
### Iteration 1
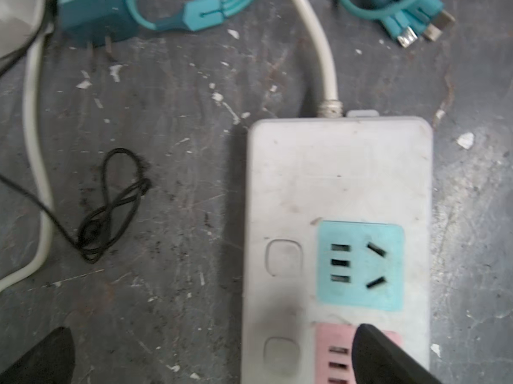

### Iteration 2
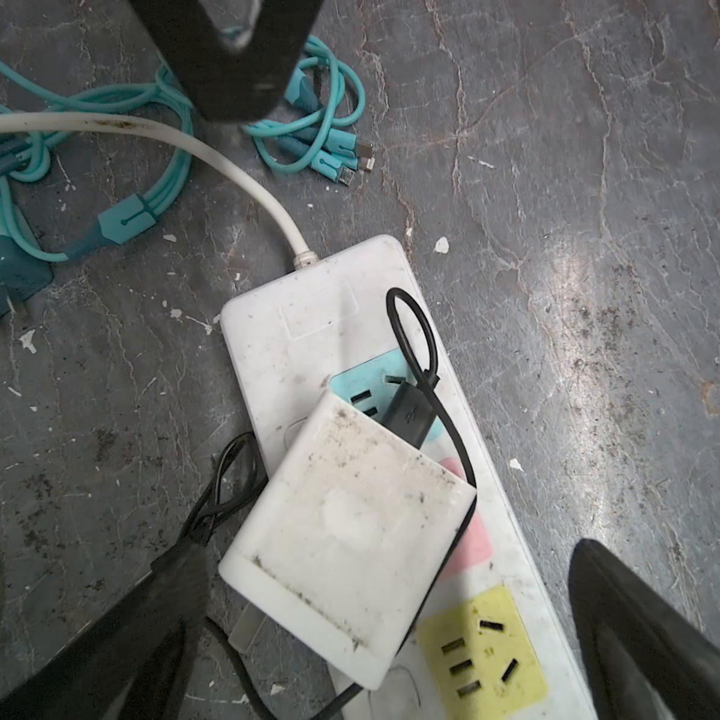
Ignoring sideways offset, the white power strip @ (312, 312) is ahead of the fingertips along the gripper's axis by 8.5cm.
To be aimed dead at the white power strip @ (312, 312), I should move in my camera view up.
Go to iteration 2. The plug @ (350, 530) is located 2.2cm from the end effector's fingertips.
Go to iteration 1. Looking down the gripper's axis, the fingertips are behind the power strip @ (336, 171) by 5.4cm.
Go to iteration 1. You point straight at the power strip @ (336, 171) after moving 5.6cm right and 3.4cm up.
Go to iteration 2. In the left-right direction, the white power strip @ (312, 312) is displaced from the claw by 2.8cm left.
